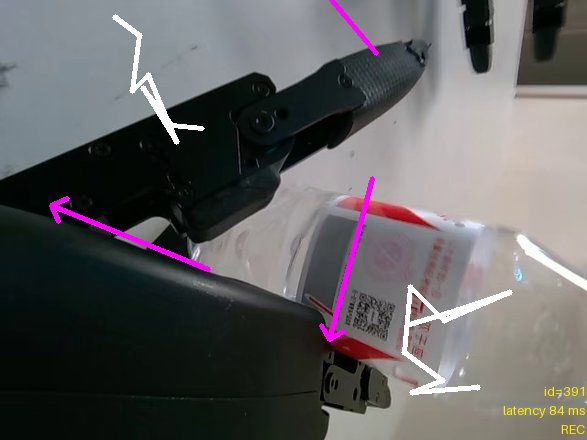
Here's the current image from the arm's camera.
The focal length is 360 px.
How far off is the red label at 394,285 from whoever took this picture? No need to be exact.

about 122 mm

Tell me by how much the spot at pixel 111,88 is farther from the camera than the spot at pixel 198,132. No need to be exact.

about 44 mm

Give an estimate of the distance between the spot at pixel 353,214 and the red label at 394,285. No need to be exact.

about 31 mm

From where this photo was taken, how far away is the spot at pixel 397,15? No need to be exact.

about 258 mm

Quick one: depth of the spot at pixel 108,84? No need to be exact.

about 116 mm

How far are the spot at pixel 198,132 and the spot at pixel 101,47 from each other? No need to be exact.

about 67 mm

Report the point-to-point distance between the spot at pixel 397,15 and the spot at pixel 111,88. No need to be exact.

about 220 mm

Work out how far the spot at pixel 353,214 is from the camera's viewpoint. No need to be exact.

about 137 mm

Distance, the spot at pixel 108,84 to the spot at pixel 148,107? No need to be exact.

about 15 mm

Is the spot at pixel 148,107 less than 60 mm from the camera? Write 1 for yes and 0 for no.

0

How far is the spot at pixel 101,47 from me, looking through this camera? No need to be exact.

about 112 mm

